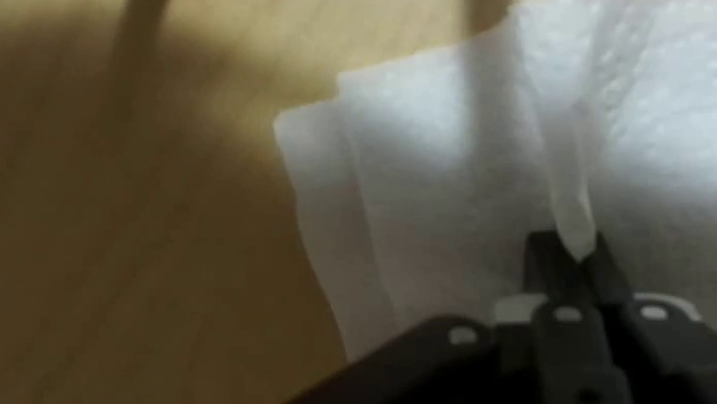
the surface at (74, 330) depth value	0.22 m
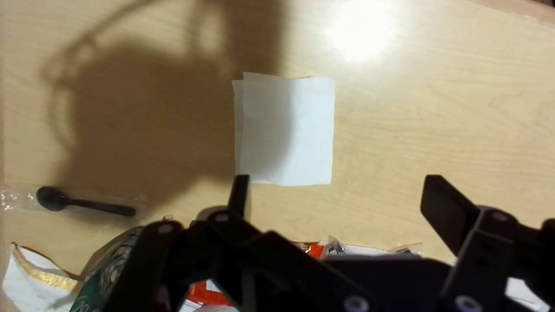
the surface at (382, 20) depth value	0.40 m
